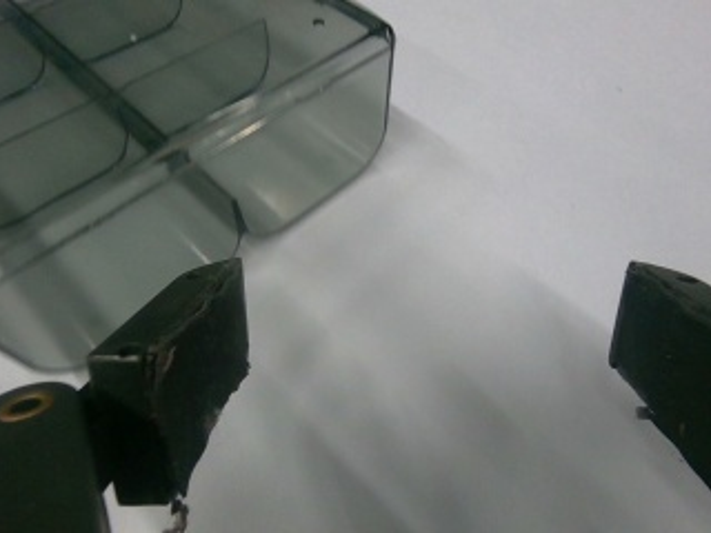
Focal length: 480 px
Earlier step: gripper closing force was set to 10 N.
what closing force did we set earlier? The gripper closing force was set to 10 N.
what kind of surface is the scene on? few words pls Plain white surface
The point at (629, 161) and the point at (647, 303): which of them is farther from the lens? The point at (629, 161)
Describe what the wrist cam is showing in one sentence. Two worn black gripper fingers are open over a white surface, with a clear, grey-tinted plastic container with compartments at the upper left.
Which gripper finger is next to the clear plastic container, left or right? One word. Left
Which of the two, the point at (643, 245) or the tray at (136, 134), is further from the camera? The tray at (136, 134)
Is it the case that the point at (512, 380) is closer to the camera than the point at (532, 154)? Yes
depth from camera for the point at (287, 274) 5.8 inches
